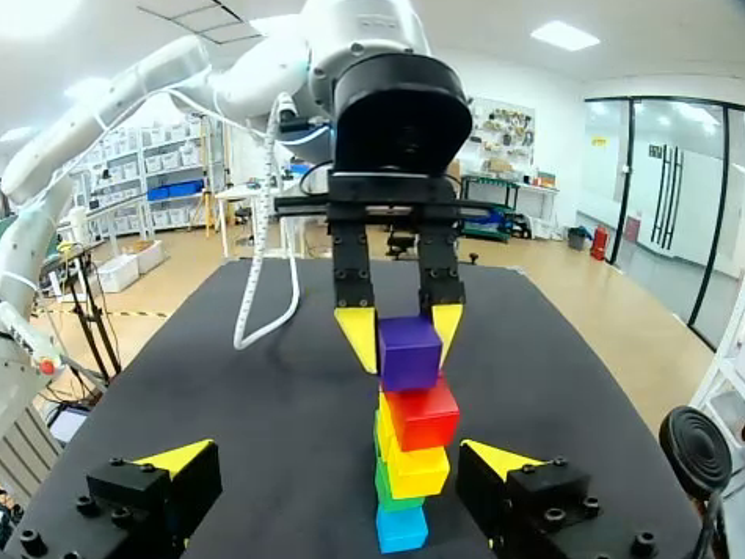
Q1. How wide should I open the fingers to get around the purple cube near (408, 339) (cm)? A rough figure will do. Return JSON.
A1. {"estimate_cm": 3}

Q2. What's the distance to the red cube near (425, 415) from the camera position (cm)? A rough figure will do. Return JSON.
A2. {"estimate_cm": 17}

